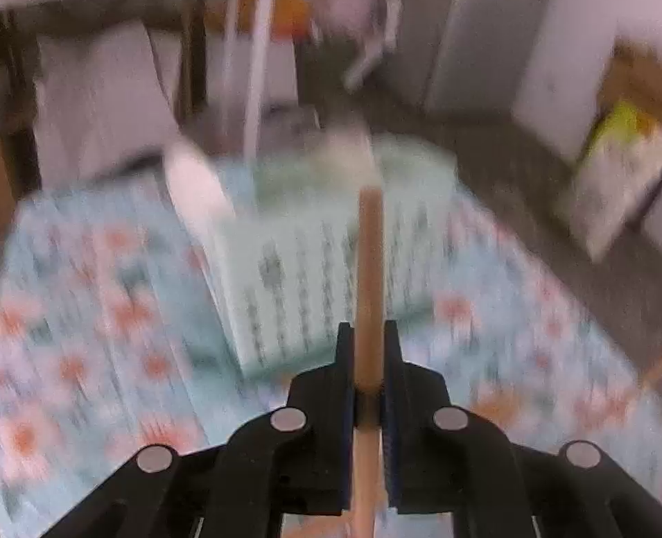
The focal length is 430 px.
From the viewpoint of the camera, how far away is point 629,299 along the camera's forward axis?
118.0cm

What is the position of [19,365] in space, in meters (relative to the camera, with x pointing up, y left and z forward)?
(-0.082, 0.250, 0.269)

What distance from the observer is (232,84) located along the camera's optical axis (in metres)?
1.484

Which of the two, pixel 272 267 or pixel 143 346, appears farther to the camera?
pixel 143 346

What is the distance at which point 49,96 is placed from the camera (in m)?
0.940

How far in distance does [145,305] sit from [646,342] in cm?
134.7

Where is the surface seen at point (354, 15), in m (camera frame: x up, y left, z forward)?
(1.229, -0.100, 1.815)

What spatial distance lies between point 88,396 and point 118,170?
1210 mm

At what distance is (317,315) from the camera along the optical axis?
11.56 inches

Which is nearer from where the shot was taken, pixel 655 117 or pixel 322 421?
pixel 322 421

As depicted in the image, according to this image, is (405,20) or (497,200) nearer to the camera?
(497,200)

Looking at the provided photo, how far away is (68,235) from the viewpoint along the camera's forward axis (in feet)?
1.248

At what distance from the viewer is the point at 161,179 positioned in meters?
0.474

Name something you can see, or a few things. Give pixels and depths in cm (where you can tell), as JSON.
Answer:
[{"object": "wooden utensil handle", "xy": [370, 268]}, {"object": "mint green perforated basket", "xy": [304, 268], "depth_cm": 26.4}, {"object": "floral tablecloth", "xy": [96, 296], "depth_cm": 33.5}]

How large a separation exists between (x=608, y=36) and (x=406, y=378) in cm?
210.9

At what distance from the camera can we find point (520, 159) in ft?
5.824

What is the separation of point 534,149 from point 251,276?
2.054m

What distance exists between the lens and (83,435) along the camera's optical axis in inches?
9.57
